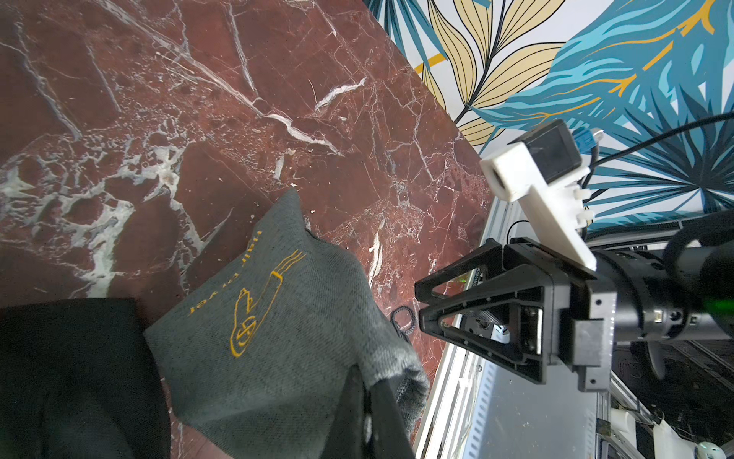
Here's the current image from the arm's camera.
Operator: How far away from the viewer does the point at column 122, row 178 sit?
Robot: From the viewpoint of this photo, the point at column 122, row 178 is 24.6 centimetres away.
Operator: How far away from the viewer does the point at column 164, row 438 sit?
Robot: From the viewpoint of this photo, the point at column 164, row 438 is 20.8 centimetres away.
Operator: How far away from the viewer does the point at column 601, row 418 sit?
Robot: From the viewpoint of this photo, the point at column 601, row 418 is 63.0 centimetres away.
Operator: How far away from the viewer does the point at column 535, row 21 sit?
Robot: From the viewpoint of this photo, the point at column 535, row 21 is 43.1 centimetres away.
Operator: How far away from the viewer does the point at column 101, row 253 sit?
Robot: From the viewpoint of this photo, the point at column 101, row 253 is 22.8 centimetres away.
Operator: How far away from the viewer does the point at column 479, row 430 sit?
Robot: From the viewpoint of this photo, the point at column 479, row 430 is 42.3 centimetres away.
